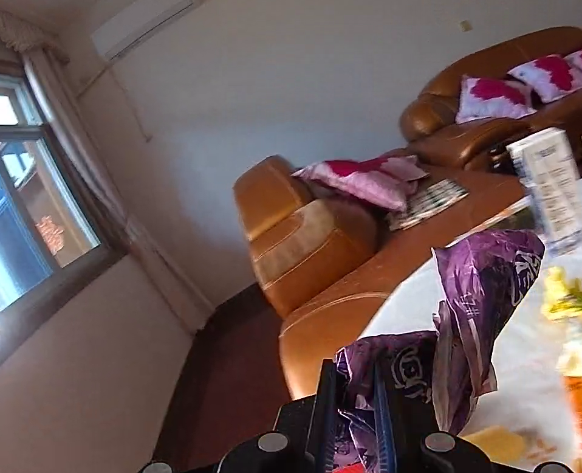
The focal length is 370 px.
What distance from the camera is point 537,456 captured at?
0.558 ft

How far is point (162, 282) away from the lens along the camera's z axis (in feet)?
8.15

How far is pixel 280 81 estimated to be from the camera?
2.57 m

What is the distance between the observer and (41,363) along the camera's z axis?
3.942 ft

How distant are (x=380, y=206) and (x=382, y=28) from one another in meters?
1.79

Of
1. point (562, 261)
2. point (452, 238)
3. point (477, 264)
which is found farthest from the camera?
point (452, 238)

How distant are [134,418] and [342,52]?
2.65m

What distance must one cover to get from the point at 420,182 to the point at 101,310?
1.79m

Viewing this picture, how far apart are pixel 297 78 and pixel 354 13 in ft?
2.26

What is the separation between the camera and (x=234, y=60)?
8.280ft

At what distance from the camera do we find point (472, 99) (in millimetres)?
2075

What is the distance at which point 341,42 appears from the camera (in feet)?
8.26

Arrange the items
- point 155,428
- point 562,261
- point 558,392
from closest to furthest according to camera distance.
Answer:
point 558,392
point 562,261
point 155,428

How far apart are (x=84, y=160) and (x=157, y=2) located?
123.9cm

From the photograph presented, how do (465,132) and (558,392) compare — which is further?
(465,132)

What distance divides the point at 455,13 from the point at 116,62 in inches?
104.84

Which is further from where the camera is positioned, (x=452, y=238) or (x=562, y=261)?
(x=452, y=238)

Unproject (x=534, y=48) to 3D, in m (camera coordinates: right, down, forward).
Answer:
(1.779, -1.540, 2.187)

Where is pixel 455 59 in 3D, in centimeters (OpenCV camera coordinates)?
(122.3, -144.6, 253.4)

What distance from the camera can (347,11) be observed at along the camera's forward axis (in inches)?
96.96

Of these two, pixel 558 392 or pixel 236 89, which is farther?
pixel 236 89

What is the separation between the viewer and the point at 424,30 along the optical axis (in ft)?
8.16

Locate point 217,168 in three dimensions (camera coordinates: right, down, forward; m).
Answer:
(-0.543, -0.498, 2.673)
